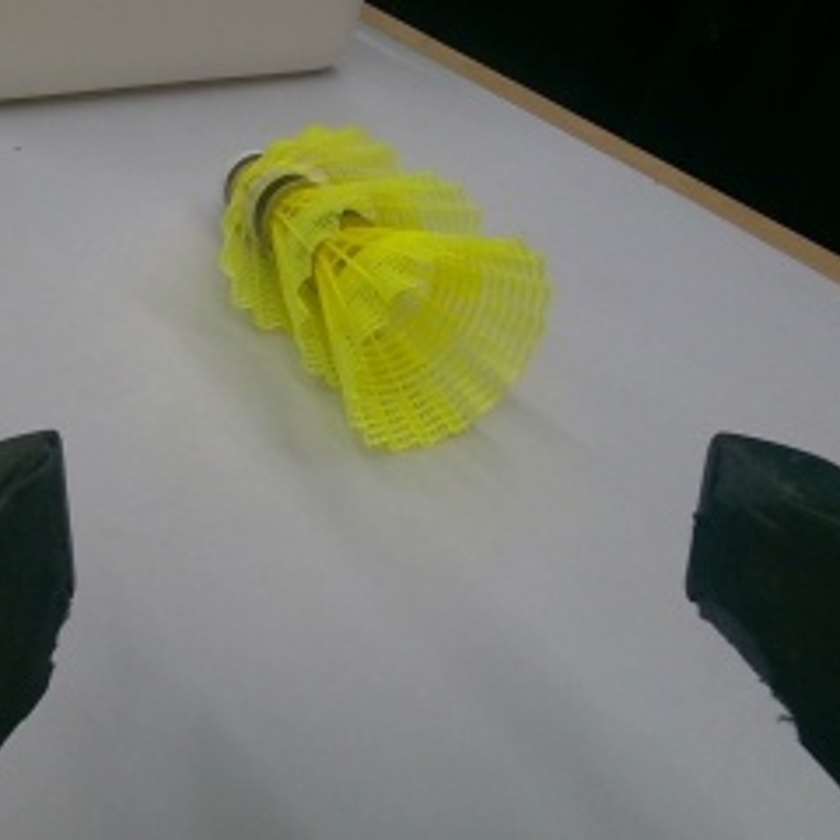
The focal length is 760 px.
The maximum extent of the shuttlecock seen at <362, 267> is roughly 4 inches.
